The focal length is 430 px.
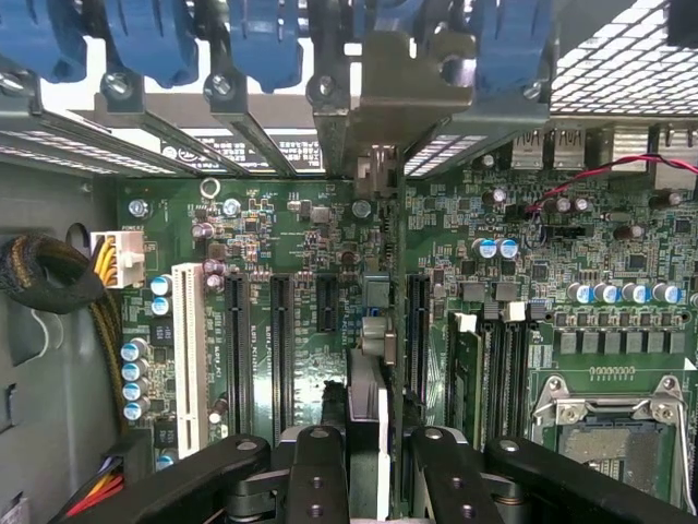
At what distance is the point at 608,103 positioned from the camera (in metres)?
0.14

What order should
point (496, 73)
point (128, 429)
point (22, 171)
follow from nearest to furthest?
point (496, 73)
point (22, 171)
point (128, 429)

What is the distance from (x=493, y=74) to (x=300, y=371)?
0.16 metres

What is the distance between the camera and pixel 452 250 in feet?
0.65

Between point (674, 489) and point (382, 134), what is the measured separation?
0.757ft

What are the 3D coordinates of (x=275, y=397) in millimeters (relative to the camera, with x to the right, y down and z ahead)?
(-34, 61, 199)

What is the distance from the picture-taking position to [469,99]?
81mm

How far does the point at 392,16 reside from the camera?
0.245 ft

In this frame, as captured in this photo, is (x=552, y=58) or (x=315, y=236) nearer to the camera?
(x=552, y=58)

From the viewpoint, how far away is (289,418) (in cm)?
20.0

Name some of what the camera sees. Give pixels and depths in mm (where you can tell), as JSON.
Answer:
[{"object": "green motherboard", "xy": [273, 218], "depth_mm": 194}, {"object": "gpu", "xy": [369, 366]}]

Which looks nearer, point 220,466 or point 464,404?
point 220,466

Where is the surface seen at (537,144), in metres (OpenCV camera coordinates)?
(0.078, -0.051, 0.177)

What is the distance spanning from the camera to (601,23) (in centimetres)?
8.6

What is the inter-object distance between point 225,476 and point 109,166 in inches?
4.76

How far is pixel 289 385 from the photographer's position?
7.85 inches

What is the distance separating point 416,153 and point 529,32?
0.06 meters

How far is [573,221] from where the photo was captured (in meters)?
0.20
